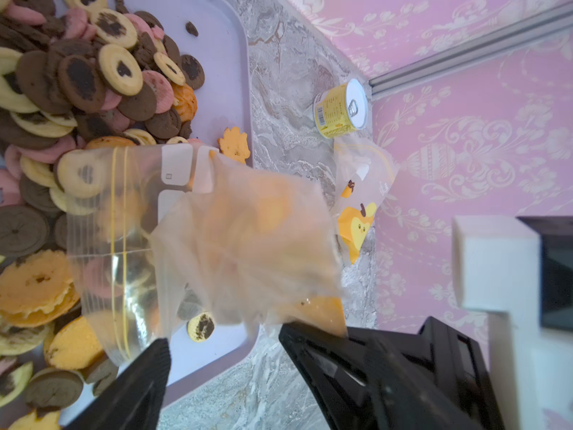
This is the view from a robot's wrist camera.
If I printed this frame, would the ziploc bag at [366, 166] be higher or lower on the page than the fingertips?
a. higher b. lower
a
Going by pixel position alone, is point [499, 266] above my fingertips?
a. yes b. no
a
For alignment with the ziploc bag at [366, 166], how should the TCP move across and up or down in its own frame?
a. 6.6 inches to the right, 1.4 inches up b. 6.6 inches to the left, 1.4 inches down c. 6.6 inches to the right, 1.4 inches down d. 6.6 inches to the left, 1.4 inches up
c
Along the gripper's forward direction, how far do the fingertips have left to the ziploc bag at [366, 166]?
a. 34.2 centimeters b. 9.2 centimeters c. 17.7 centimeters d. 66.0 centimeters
a
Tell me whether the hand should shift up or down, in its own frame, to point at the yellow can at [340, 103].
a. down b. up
b
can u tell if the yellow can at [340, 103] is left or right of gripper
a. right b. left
a
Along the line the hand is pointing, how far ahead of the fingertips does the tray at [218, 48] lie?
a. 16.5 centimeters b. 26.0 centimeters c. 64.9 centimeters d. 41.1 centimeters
b
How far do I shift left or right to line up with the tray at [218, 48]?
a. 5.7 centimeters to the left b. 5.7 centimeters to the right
a
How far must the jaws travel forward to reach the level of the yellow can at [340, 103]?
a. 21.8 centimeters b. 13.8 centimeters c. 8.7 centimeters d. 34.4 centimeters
d
